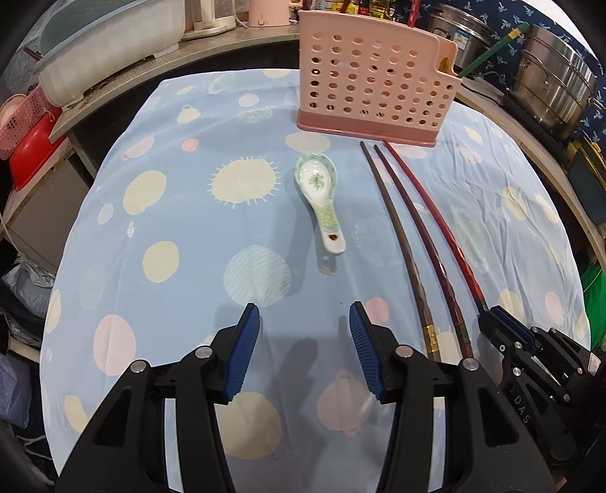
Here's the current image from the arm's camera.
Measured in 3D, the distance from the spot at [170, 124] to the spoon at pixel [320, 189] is 9.0 in.
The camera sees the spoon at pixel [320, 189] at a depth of 7.9 in.
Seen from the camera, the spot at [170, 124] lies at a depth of 9.7 in.
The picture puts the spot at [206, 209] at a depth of 7.4 in.
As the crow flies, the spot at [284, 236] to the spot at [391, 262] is 3.4 in.
